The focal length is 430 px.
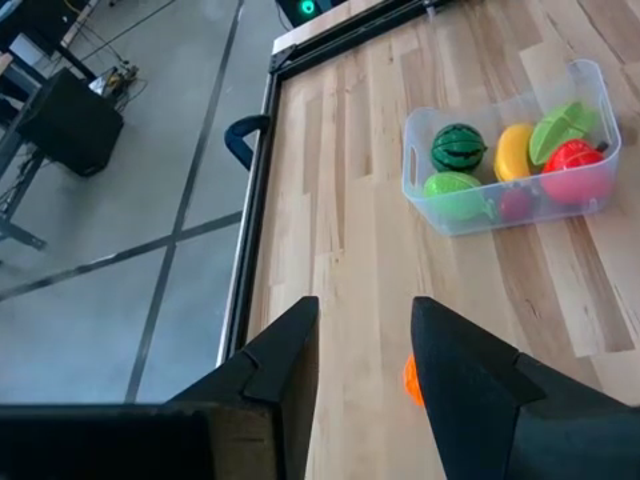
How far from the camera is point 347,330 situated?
0.493 metres

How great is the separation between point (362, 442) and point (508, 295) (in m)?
0.203

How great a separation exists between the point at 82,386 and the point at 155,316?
0.488 metres

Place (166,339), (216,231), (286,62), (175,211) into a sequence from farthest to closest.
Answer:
(175,211)
(216,231)
(166,339)
(286,62)

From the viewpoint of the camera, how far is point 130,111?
12.021 feet

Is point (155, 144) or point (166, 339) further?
point (155, 144)

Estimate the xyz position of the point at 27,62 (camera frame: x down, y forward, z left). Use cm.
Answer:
(-144.4, 355.1, 237.1)

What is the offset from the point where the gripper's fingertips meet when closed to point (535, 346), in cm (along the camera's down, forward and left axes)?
(7.6, 27.2, -18.1)

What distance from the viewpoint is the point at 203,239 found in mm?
2212

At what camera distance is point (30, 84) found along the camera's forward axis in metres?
3.291

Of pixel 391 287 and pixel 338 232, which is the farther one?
pixel 338 232

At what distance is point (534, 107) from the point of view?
1.594 feet

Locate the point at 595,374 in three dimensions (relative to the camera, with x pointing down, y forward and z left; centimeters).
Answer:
(11.1, 34.6, -22.8)

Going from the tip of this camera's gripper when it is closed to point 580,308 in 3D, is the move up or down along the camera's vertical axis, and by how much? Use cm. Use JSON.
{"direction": "down", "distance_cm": 4.2}

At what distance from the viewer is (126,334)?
2124 mm

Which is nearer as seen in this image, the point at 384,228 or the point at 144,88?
the point at 384,228

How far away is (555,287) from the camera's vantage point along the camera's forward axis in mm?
398

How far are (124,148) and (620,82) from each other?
3407 mm

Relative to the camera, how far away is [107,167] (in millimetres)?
3286

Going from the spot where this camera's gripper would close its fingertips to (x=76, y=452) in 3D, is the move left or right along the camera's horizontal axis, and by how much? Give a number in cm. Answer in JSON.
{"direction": "left", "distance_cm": 3.4}

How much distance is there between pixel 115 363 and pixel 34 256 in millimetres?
1592

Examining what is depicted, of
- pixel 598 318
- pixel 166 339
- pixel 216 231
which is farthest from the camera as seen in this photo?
pixel 216 231

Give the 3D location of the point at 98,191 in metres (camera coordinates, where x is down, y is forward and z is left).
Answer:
(-0.351, 3.154, 1.599)

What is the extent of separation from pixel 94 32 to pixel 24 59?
1299 millimetres

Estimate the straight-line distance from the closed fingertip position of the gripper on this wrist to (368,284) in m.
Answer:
0.404

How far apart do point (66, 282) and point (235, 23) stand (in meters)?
2.355

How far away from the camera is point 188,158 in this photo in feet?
8.985
